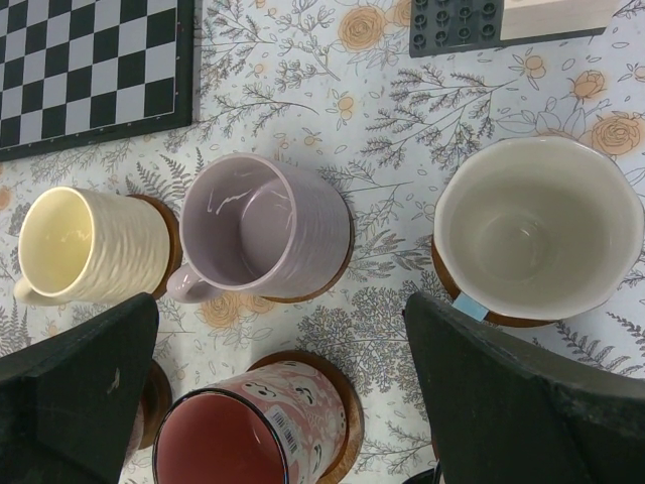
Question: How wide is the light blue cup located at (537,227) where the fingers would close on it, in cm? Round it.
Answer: I'd estimate 8 cm.

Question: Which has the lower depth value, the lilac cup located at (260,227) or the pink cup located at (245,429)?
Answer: The pink cup, by the look of it.

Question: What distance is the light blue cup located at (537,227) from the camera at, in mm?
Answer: That's 282 mm.

